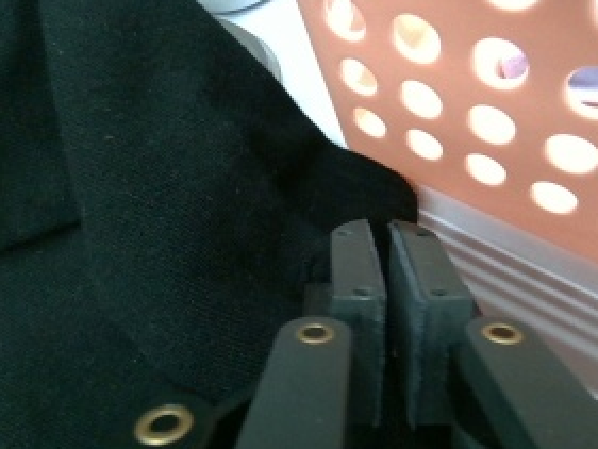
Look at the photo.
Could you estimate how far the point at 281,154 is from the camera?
11.9cm
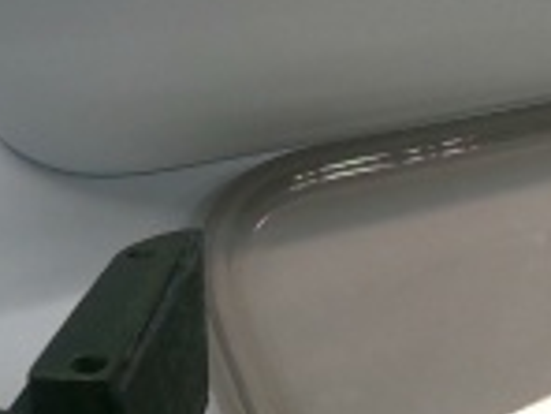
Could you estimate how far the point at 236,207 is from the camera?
16.9cm
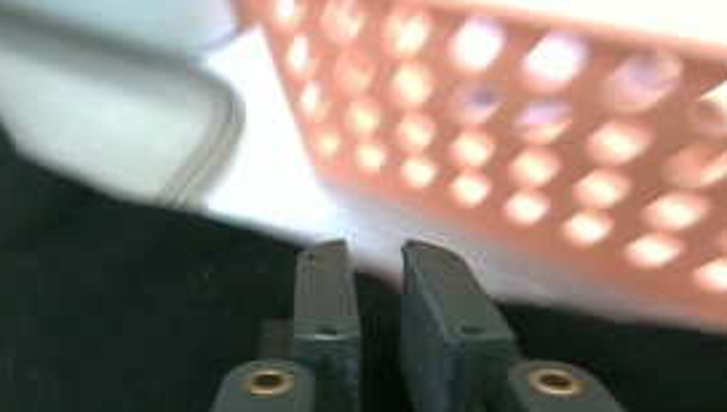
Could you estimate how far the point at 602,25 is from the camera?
9.7cm
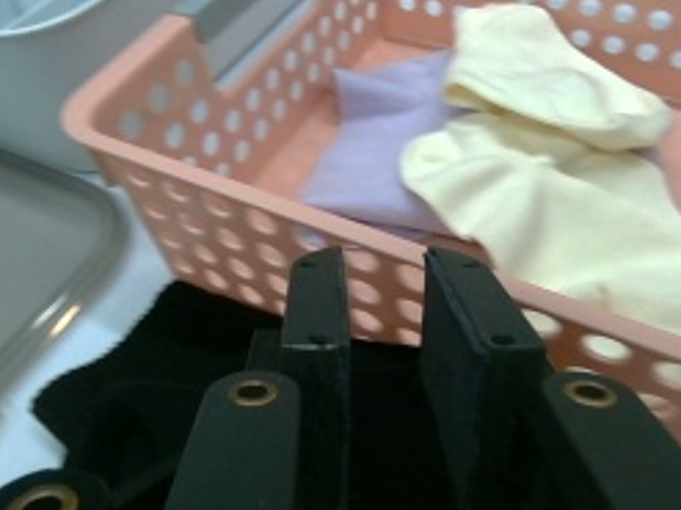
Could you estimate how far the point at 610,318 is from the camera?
12.1cm
